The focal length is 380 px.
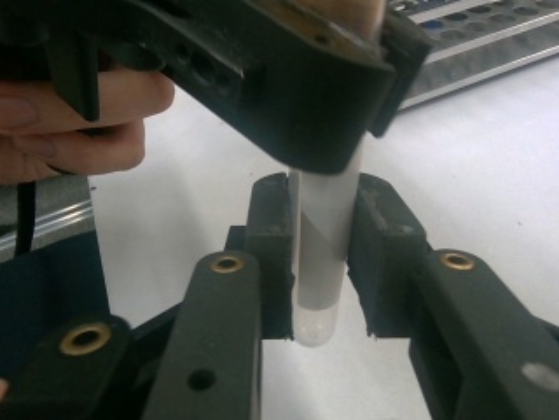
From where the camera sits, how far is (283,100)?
0.065 meters

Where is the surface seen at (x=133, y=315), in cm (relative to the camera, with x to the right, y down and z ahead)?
(-7.1, 5.2, 18.8)

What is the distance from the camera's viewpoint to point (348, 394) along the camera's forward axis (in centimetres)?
15.2

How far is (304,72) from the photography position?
0.061 m

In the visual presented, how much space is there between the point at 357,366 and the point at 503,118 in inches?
8.32

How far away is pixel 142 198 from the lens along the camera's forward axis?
24.8cm

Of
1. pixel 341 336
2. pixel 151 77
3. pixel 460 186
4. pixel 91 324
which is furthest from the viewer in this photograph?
pixel 460 186

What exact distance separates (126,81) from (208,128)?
0.526 ft

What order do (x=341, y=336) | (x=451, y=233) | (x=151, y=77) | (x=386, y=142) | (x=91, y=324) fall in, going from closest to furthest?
(x=91, y=324) < (x=151, y=77) < (x=341, y=336) < (x=451, y=233) < (x=386, y=142)

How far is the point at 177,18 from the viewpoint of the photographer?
72 millimetres

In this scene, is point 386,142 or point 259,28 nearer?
point 259,28

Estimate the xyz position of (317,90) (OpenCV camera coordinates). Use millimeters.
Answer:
(6, -20, 62)

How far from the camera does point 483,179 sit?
22.5cm

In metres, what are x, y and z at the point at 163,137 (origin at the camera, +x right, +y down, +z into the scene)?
(-0.088, -0.055, 0.293)

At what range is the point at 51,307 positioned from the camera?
251 millimetres

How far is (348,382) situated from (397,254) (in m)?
0.100

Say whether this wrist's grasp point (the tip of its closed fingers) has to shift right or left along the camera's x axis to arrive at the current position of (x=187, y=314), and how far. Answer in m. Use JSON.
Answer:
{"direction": "left", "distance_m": 0.027}

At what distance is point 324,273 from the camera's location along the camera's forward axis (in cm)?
9.5

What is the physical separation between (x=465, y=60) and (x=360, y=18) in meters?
0.252

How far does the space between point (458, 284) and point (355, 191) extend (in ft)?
0.098

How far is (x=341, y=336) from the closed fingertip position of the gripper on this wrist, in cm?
7.8

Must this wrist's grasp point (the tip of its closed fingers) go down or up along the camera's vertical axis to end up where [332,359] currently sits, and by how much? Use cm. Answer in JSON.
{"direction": "down", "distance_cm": 5.8}

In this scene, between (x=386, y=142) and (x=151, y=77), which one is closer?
(x=151, y=77)

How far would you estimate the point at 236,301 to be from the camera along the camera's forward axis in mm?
63

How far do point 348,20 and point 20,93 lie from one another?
107 millimetres

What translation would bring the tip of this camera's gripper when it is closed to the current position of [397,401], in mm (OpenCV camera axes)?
(34, 69, 36)
